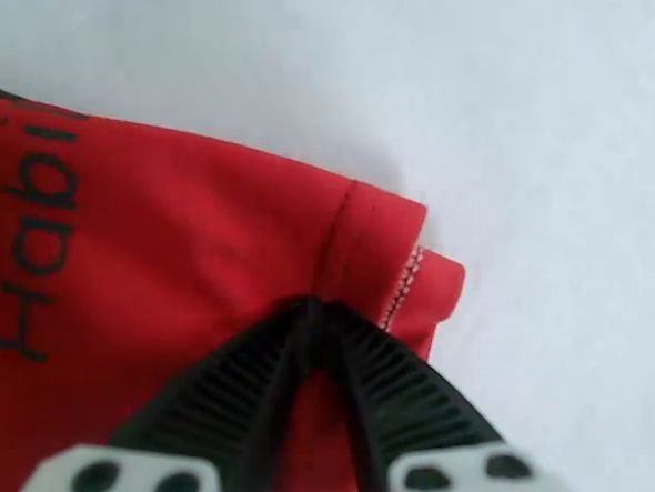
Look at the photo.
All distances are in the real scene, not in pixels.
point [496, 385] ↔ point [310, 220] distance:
6.9 centimetres.
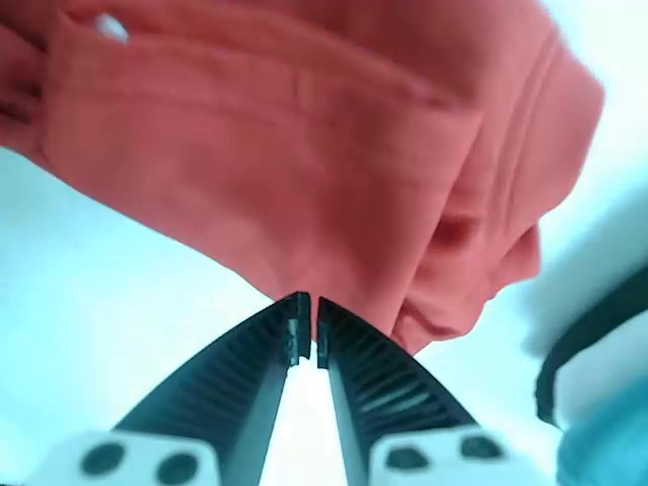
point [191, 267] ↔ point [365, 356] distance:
9.0 centimetres.
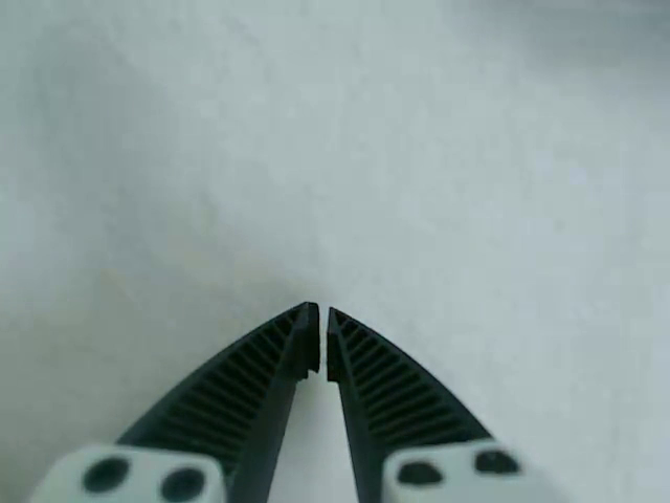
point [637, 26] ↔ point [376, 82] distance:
8.1 centimetres.
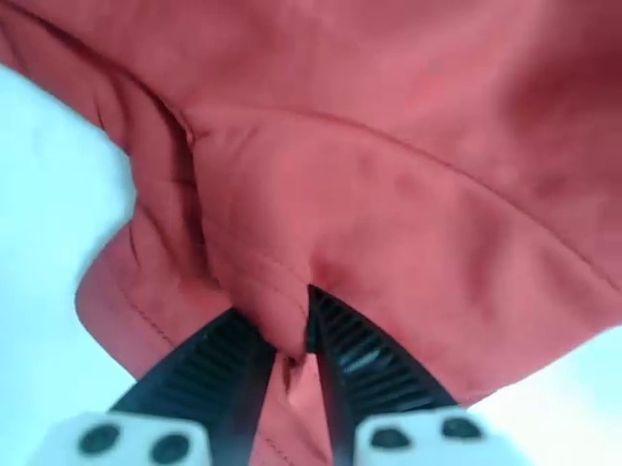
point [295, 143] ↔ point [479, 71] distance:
5.8 centimetres.
